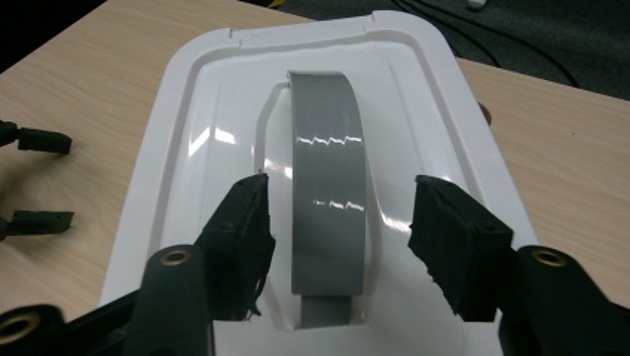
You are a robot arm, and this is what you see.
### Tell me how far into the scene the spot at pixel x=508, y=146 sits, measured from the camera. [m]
0.304m

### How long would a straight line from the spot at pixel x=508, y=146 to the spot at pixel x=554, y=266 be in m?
0.283m

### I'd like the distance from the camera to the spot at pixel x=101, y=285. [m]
0.264m

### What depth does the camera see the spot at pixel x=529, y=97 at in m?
0.334m

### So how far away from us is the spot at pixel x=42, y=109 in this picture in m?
0.381m

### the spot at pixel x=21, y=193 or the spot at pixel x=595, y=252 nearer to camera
the spot at pixel x=595, y=252

